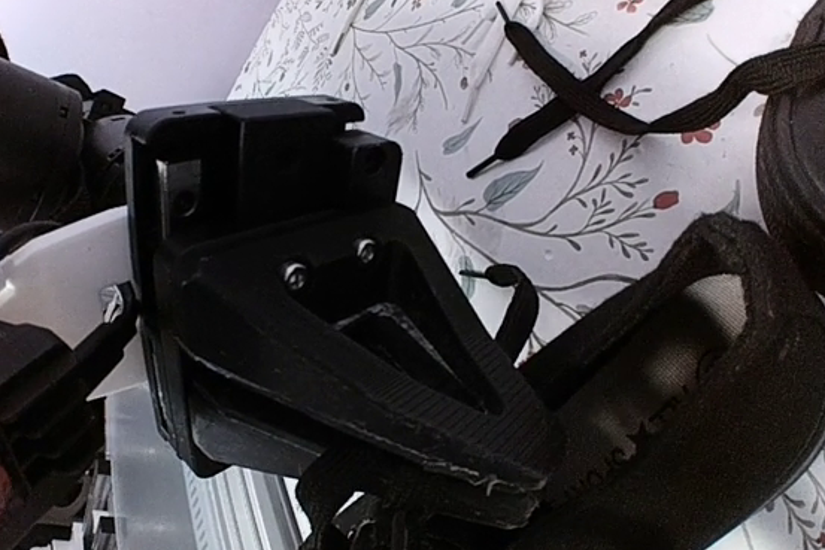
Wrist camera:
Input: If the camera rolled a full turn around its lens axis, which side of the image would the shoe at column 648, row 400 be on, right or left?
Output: right
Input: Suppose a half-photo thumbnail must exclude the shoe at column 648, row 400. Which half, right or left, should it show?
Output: left
